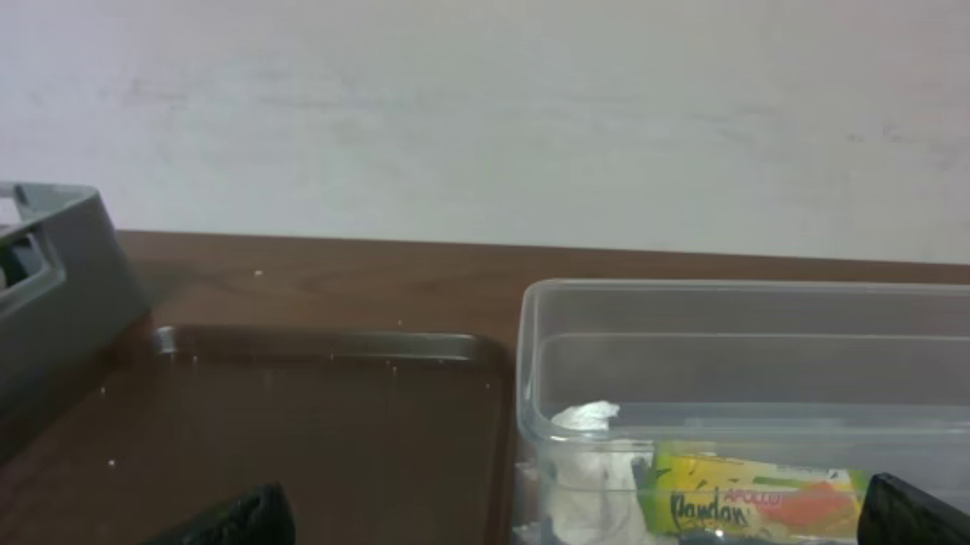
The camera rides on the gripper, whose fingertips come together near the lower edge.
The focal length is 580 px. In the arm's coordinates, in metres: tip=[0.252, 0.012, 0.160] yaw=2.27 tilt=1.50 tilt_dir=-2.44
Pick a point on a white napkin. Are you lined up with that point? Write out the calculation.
White napkin: at (595, 510)
Spot straight below the gripper: below the picture
Gap right in the picture ≈ 0.016 m
Gap up in the picture ≈ 0.131 m
Picture right, in the arm's axes = (cos(yaw), sin(yaw)) = (cos(2.27), sin(2.27)) = (-0.644, 0.765)
Picture up, in the arm's axes = (-sin(yaw), cos(yaw)) = (-0.765, -0.644)
Move = gap right × picture right + gap up × picture up = 0.016 × (-0.644, 0.765) + 0.131 × (-0.765, -0.644) = (-0.111, -0.072) m
Goal = tip + move = (0.252, 0.012) + (-0.111, -0.072) = (0.141, -0.060) m
Distance to move = √((-0.111)² + (-0.072)²) = 0.132 m
Lined up (within 0.02 m)? 0.132 ≥ 0.02, so no
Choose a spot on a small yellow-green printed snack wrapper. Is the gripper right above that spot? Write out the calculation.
Small yellow-green printed snack wrapper: at (730, 497)
Spot straight below the gripper: below the picture
Gap right in the picture ≈ 0.087 m
Gap up in the picture ≈ 0.153 m
Picture right, in the arm's axes = (cos(yaw), sin(yaw)) = (cos(2.27), sin(2.27)) = (-0.644, 0.765)
Picture up, in the arm's axes = (-sin(yaw), cos(yaw)) = (-0.765, -0.644)
Move = gap right × picture right + gap up × picture up = 0.087 × (-0.644, 0.765) + 0.153 × (-0.765, -0.644) = (-0.173, -0.032) m
Goal = tip + move = (0.252, 0.012) + (-0.173, -0.032) = (0.079, -0.020) m
Distance to move = √((-0.173)² + (-0.032)²) = 0.176 m
Lined up (within 0.02 m)? 0.176 ≥ 0.02, so no
